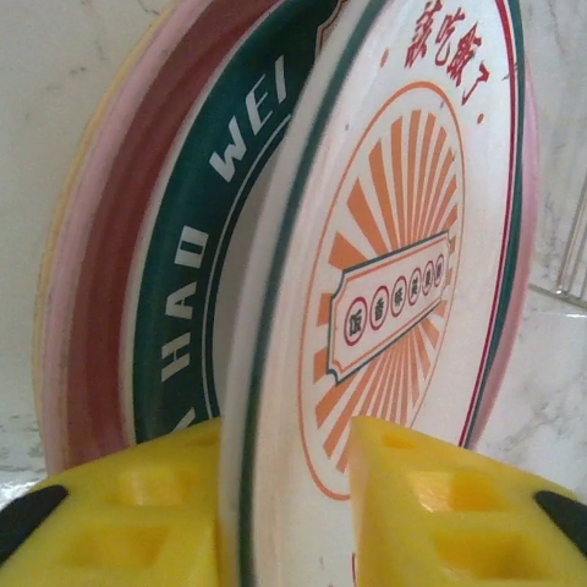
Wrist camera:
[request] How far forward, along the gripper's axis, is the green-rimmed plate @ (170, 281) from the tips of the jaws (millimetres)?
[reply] 18 mm
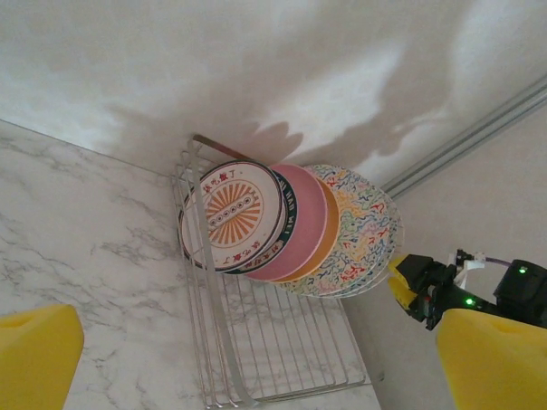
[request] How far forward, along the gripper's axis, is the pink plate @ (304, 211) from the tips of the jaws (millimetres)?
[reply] 392 mm
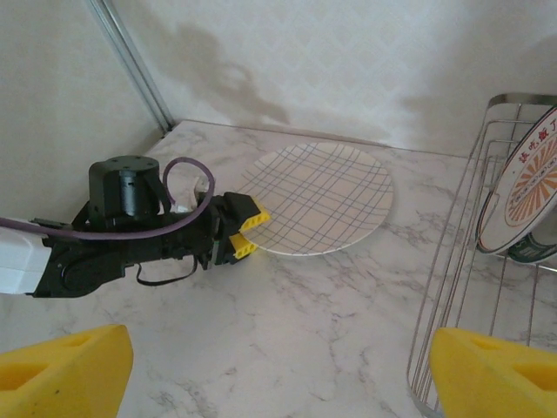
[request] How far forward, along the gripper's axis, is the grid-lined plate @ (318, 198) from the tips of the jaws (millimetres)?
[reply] 415 mm
